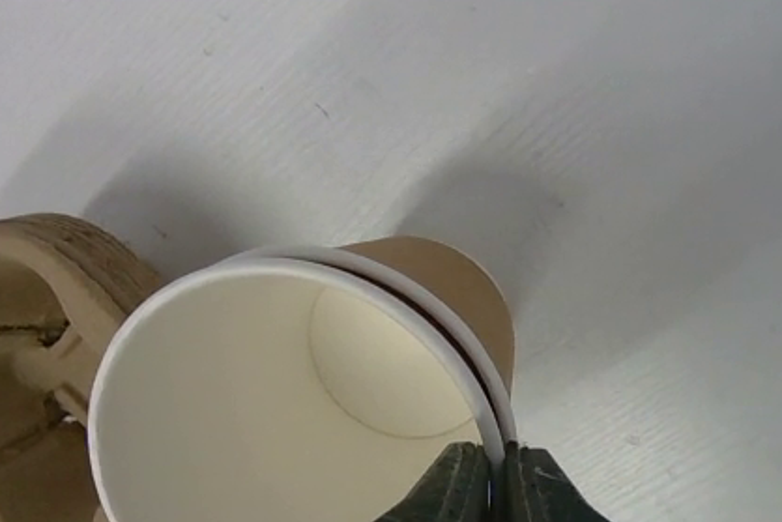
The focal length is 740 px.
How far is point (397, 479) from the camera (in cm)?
21.4
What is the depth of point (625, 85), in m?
0.232
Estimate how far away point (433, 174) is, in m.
0.249
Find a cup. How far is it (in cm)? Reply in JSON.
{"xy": [275, 397], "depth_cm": 19.9}
